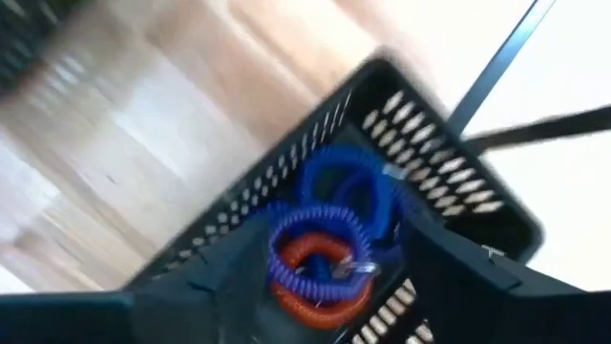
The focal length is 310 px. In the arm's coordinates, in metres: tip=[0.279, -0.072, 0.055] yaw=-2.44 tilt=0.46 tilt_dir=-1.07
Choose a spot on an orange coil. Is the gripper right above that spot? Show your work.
Orange coil: at (326, 318)
Where the gripper would land: (325, 217)
Offset right in the image ≈ 0.002 m
Offset up in the image ≈ -0.052 m
Image right, in the arm's axes = (cos(yaw), sin(yaw)) = (cos(-2.44), sin(-2.44)) = (-0.764, -0.645)
Image up, in the arm's axes = (-sin(yaw), cos(yaw)) = (0.645, -0.764)
Move = offset right × image right + offset up × image up = 0.002 × (-0.764, -0.645) + (-0.052) × (0.645, -0.764) = (-0.035, 0.038) m
Target = tip + move = (0.279, -0.072) + (-0.035, 0.038) = (0.244, -0.034) m
Length of the move = √((-0.035)² + 0.038²) = 0.052 m
Lined up (within 0.02 m)? 0.052 ≥ 0.02, so no
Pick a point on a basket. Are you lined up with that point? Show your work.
Basket: at (376, 116)
Where the gripper would land: (325, 217)
Offset right in the image ≈ 0.027 m
Offset up in the image ≈ 0.052 m
Image right, in the arm's axes = (cos(yaw), sin(yaw)) = (cos(-2.44), sin(-2.44)) = (-0.764, -0.645)
Image up, in the arm's axes = (-sin(yaw), cos(yaw)) = (0.645, -0.764)
Move = offset right × image right + offset up × image up = 0.027 × (-0.764, -0.645) + 0.052 × (0.645, -0.764) = (0.013, -0.057) m
Target = tip + move = (0.279, -0.072) + (0.013, -0.057) = (0.292, -0.129) m
Length of the move = √(0.013² + (-0.057)²) = 0.058 m
Lined up (within 0.02 m)? 0.058 ≥ 0.02, so no
